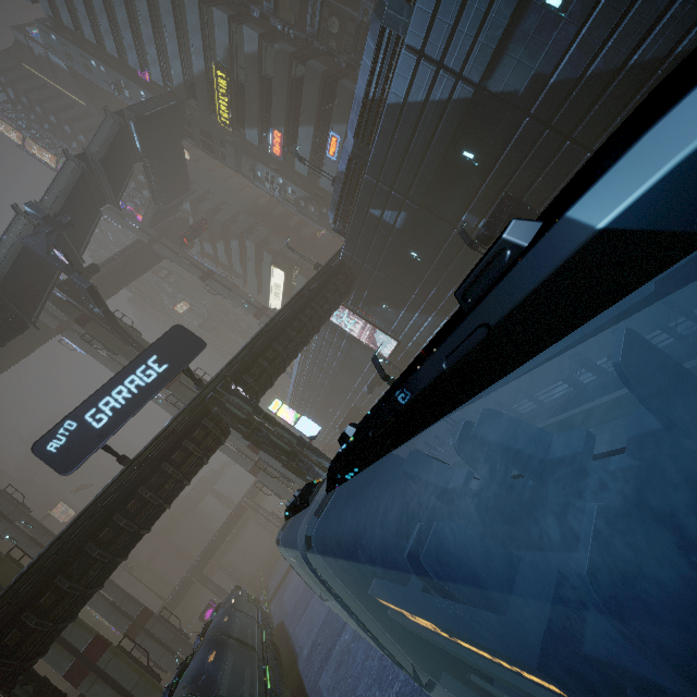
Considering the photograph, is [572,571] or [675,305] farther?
[675,305]

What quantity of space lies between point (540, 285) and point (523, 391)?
11.4m

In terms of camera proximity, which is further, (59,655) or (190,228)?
(190,228)

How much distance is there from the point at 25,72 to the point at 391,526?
285 ft

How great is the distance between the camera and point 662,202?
32.9 inches

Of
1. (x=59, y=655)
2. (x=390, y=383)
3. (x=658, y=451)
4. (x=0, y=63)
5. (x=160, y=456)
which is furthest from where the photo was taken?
(x=0, y=63)

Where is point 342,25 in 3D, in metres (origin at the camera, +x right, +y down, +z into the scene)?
(-0.45, -24.42, 26.36)

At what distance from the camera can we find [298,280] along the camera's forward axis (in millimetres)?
50406

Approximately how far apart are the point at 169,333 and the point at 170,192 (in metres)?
34.4

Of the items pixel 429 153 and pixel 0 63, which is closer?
pixel 429 153

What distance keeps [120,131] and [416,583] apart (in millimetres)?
44355

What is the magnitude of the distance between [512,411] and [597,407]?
8307mm

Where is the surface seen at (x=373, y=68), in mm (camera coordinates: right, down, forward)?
(1148, -13139, 16328)

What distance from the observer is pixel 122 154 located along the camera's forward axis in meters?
34.6

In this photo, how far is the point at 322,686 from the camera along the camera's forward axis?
16.7 metres

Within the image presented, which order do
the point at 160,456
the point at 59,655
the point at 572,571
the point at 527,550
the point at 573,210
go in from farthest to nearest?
the point at 59,655 → the point at 160,456 → the point at 527,550 → the point at 572,571 → the point at 573,210

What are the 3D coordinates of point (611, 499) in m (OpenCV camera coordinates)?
(2.14, 1.22, 2.83)

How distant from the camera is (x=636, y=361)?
209 cm

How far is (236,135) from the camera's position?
128 ft

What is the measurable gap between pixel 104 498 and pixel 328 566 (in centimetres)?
1515

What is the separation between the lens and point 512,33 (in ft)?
42.1

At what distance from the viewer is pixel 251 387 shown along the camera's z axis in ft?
65.1

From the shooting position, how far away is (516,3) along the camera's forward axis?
12.1m
